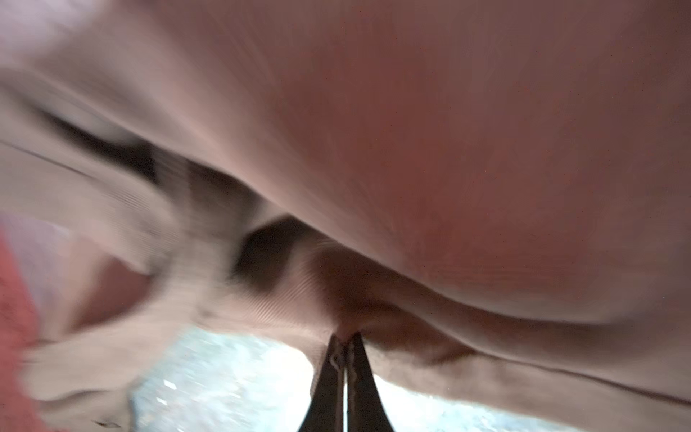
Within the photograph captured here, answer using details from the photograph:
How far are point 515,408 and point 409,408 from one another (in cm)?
5.5

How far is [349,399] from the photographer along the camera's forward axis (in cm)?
6.6

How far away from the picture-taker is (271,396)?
0.200 metres

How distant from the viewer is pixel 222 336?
0.707ft

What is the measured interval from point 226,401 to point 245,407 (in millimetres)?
29

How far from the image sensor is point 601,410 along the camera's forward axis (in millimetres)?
101

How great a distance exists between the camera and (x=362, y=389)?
6.8cm

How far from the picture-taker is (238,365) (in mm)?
214

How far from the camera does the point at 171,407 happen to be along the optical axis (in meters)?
0.303

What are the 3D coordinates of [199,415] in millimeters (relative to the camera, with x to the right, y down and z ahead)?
(-157, 214, 270)

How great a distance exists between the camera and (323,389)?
0.225ft

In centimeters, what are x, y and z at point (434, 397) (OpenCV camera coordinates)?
(5.1, 9.7, 13.4)

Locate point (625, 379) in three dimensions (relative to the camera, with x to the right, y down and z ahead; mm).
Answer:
(107, 60, 91)

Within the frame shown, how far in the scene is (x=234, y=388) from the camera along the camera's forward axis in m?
0.224
